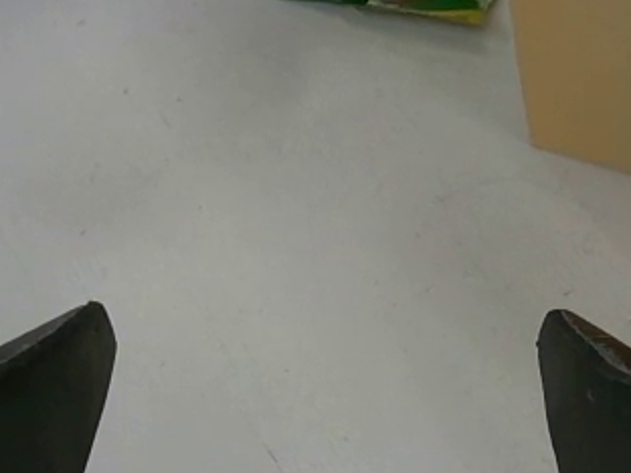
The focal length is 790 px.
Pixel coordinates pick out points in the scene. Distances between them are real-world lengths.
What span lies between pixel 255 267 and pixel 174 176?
77 millimetres

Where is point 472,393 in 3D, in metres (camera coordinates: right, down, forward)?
(0.072, 0.072, 0.361)

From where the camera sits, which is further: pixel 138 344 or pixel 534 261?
pixel 138 344

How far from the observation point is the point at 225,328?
0.410 m

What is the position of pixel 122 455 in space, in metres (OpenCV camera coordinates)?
(-0.097, 0.111, 0.404)

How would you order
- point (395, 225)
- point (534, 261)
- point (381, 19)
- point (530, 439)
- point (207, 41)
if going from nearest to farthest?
1. point (530, 439)
2. point (534, 261)
3. point (395, 225)
4. point (381, 19)
5. point (207, 41)

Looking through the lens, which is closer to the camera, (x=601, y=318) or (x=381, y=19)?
(x=601, y=318)

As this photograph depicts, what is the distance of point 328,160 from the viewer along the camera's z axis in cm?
42.4

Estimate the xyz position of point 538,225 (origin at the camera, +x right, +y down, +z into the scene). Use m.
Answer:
(0.108, -0.005, 0.377)

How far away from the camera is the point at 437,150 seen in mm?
407

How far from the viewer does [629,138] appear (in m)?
0.338

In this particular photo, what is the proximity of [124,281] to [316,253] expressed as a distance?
110 mm

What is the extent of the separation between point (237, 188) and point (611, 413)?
0.341 metres

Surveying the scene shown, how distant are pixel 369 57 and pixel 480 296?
5.91 inches

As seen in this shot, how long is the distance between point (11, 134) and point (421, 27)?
259mm

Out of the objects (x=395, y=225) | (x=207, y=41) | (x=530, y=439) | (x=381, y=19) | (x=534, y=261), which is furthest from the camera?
(x=207, y=41)

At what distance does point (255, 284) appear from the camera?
413 mm

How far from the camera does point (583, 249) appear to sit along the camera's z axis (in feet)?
1.203

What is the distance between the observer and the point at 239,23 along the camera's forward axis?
18.61 inches

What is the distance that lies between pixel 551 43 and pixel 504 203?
4.21 inches

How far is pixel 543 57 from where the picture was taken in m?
0.308

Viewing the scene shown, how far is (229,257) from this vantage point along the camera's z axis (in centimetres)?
42.3

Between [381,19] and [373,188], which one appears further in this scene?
[381,19]
